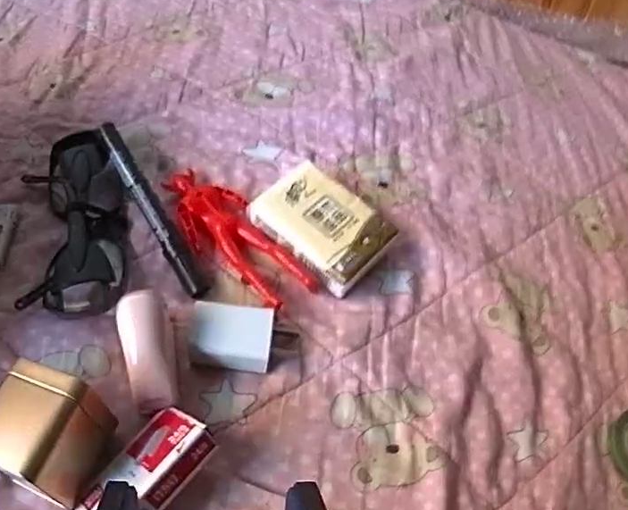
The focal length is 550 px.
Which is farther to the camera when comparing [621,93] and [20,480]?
[621,93]

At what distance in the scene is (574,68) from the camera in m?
0.549

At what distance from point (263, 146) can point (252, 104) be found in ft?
0.173

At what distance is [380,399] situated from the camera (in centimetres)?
28.7

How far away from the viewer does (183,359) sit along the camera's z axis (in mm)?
283

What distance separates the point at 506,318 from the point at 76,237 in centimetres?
26.2

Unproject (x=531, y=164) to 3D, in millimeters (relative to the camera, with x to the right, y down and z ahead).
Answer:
(180, -79, 427)

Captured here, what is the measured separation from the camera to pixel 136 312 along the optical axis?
10.08 inches

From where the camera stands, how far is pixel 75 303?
279mm

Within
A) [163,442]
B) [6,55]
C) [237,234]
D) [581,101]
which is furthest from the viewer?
[581,101]

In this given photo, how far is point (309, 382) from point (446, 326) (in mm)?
92

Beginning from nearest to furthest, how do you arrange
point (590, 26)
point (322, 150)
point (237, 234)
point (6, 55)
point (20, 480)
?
point (20, 480), point (237, 234), point (322, 150), point (6, 55), point (590, 26)

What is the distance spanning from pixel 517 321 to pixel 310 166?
0.161 m

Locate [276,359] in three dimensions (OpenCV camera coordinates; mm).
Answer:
(-20, 56, 292)

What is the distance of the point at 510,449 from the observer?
28.2 centimetres

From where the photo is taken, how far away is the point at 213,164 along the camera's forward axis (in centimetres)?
36.9

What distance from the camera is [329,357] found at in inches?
11.66

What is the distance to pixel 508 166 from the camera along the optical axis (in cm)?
42.0

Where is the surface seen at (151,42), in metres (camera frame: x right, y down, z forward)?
(-0.136, -0.197, 0.458)

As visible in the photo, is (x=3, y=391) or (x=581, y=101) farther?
(x=581, y=101)

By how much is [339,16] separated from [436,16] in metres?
0.112

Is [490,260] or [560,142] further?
[560,142]

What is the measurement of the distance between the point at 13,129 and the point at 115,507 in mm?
365
